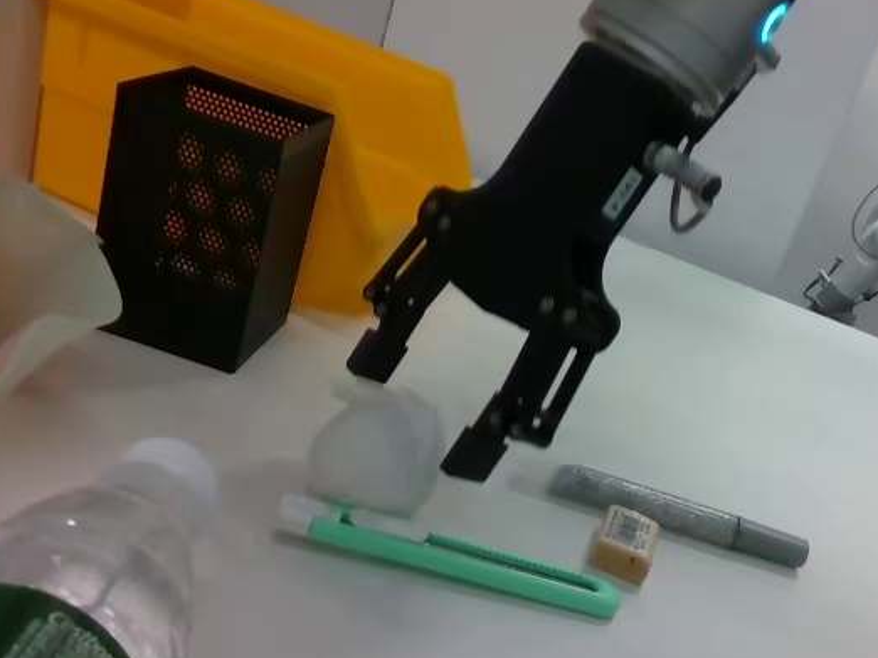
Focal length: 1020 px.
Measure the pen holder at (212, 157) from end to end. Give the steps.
Actual size ≈ 12.9 cm
Endpoints: (167, 350), (231, 81)
Apparent size = √((231 - 167)² + (350 - 81)²) = 277 px
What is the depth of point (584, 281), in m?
0.359
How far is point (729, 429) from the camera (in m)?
0.571
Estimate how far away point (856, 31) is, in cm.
82.2
